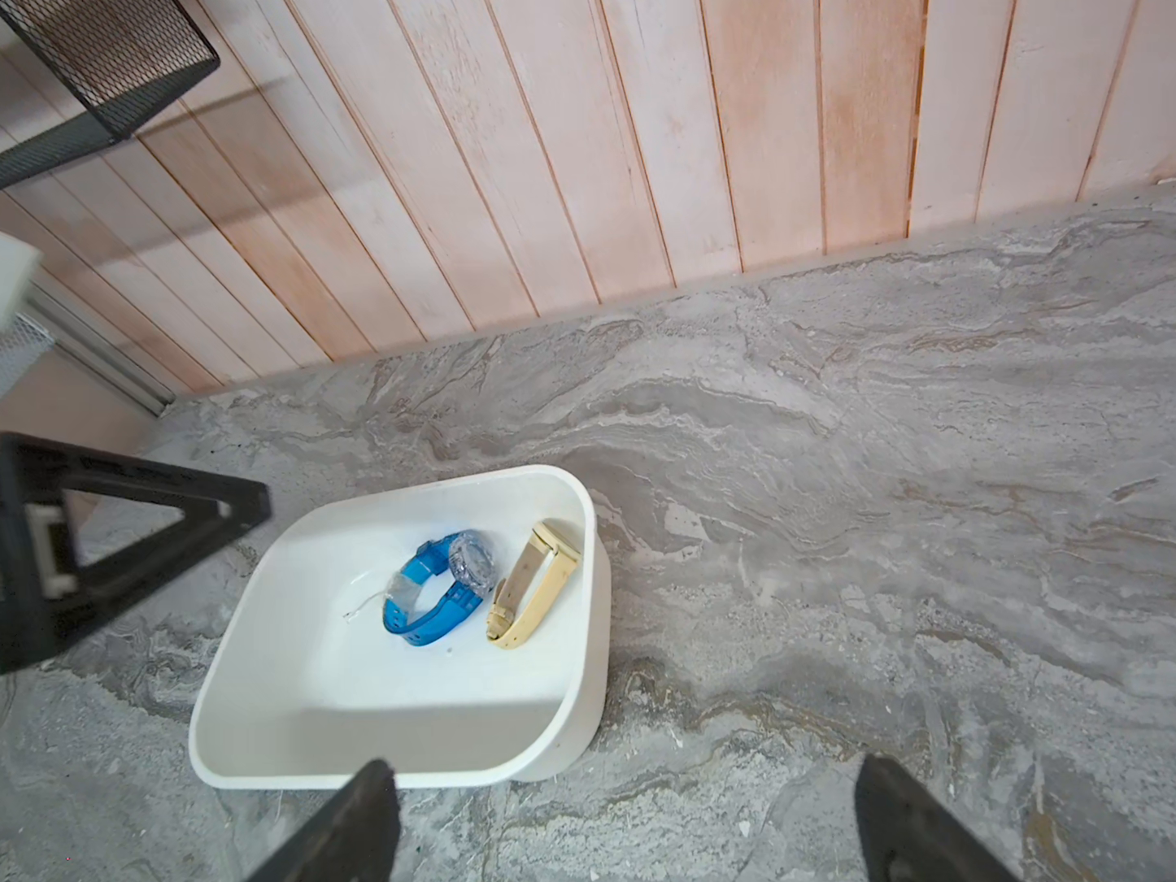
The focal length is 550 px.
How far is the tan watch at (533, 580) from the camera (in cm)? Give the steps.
True size ≈ 7.4 cm
Edges: (494, 644), (561, 537)
Apparent size = √((561 - 494)² + (644 - 537)²) = 126 px
Distance = focal length × true size / apparent size = 550 × 7.4 / 126 = 32.3 cm
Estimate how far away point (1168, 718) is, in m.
0.233
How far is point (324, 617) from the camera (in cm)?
39.5
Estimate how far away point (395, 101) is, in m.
0.434
